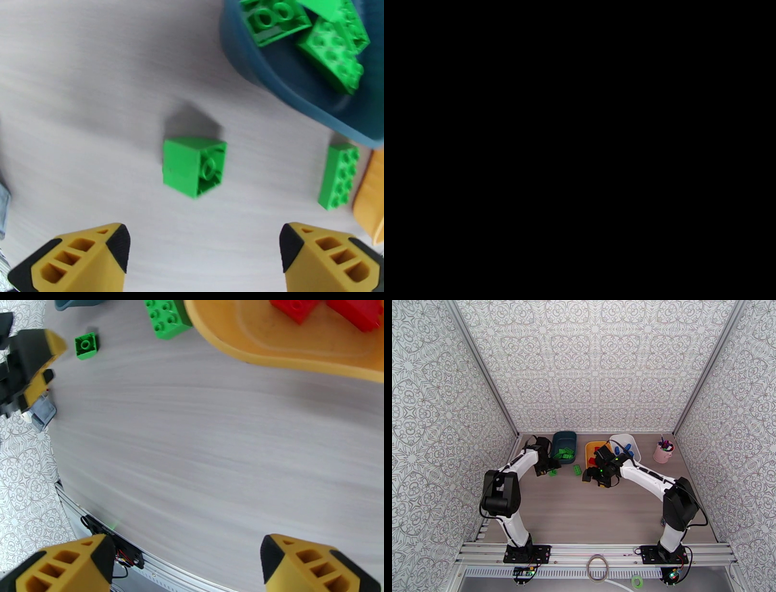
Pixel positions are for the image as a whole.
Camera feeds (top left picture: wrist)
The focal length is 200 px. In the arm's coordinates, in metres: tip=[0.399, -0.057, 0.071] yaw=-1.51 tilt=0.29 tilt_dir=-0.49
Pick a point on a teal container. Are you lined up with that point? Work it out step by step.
Teal container: pixel (269, 81)
Where the gripper would land: (187, 187)
Error right in the picture ≈ 0.025 m
Error up in the picture ≈ 0.074 m
Picture right, in the arm's axes = (cos(yaw), sin(yaw)) = (cos(-1.51), sin(-1.51)) = (0.061, -0.998)
Picture up, in the arm's axes = (-sin(yaw), cos(yaw)) = (0.998, 0.061)
Move = error right · picture right + error up · picture up = 0.025 · (0.061, -0.998) + 0.074 · (0.998, 0.061) = (0.075, -0.020) m
Goal = tip + move = (0.399, -0.057) + (0.075, -0.020) = (0.474, -0.077) m
Distance to move = √(0.075² + (-0.020)²) = 0.078 m
Lined up (within 0.02 m)? 0.078 ≥ 0.02, so no
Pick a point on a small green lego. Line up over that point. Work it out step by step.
Small green lego: pixel (194, 166)
Where the gripper would land: (187, 187)
Error right in the picture ≈ 0.001 m
Error up in the picture ≈ 0.027 m
Picture right, in the arm's axes = (cos(yaw), sin(yaw)) = (cos(-1.51), sin(-1.51)) = (0.061, -0.998)
Picture up, in the arm's axes = (-sin(yaw), cos(yaw)) = (0.998, 0.061)
Move = error right · picture right + error up · picture up = 0.001 · (0.061, -0.998) + 0.027 · (0.998, 0.061) = (0.027, 0.001) m
Goal = tip + move = (0.399, -0.057) + (0.027, 0.001) = (0.426, -0.056) m
Distance to move = √(0.027² + 0.001²) = 0.027 m
Lined up before moving (within 0.02 m)? 0.027 ≥ 0.02, so no
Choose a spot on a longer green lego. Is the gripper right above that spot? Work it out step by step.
Longer green lego: pixel (339, 176)
Where the gripper would land: (187, 187)
Error right in the picture ≈ 0.136 m
Error up in the picture ≈ 0.004 m
Picture right, in the arm's axes = (cos(yaw), sin(yaw)) = (cos(-1.51), sin(-1.51)) = (0.061, -0.998)
Picture up, in the arm's axes = (-sin(yaw), cos(yaw)) = (0.998, 0.061)
Move = error right · picture right + error up · picture up = 0.136 · (0.061, -0.998) + 0.004 · (0.998, 0.061) = (0.012, -0.135) m
Goal = tip + move = (0.399, -0.057) + (0.012, -0.135) = (0.411, -0.192) m
Distance to move = √(0.012² + (-0.135)²) = 0.136 m
Lined up (within 0.02 m)? 0.136 ≥ 0.02, so no
